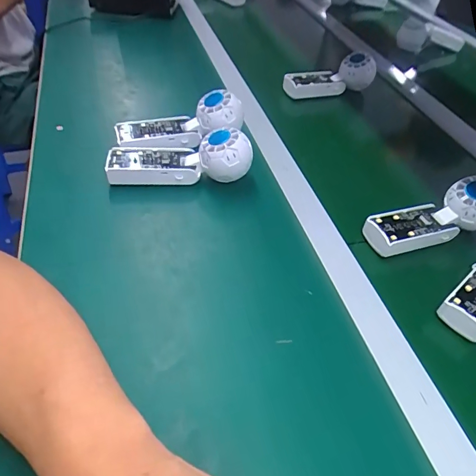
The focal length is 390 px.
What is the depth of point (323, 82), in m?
0.68
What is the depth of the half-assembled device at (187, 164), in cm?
46.5
